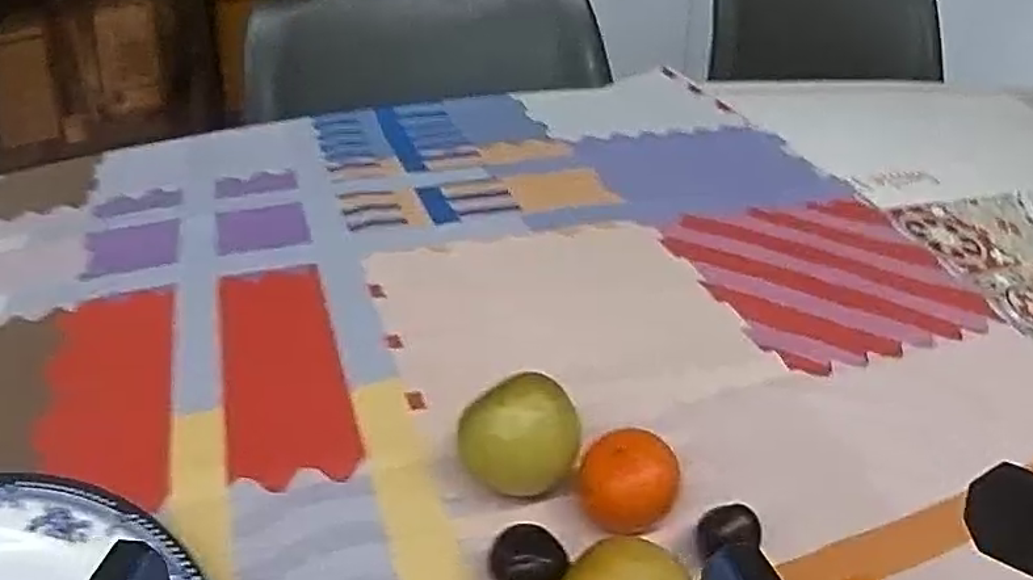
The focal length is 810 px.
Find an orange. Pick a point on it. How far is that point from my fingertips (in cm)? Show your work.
Where the fingertips would meet: pixel (432, 551), depth ≈ 13.1 cm
Orange: pixel (629, 475), depth ≈ 29.7 cm
Ahead = object depth - fingertip depth = 29.7 - 13.1 = 16.6 cm
Right of the fingertips ≈ 7.4 cm
Down from the fingertips ≈ 1.6 cm
Total distance = √(ahead² + right² + down²) = √(16.6² + 7.4² + 1.6²) = 18.2 cm
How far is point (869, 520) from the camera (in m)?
0.308
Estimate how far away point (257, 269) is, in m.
0.485
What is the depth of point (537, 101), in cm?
73.0
